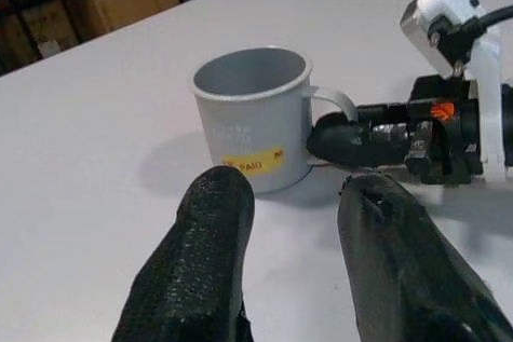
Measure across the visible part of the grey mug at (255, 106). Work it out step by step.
Real size ≈ 10.2 cm
Endpoints: (207, 61), (309, 158)
Apparent size = sqrt((309 - 207)^2 + (158 - 61)^2) = 141 px
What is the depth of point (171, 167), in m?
0.365
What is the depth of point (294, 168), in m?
0.316
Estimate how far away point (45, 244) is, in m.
0.315
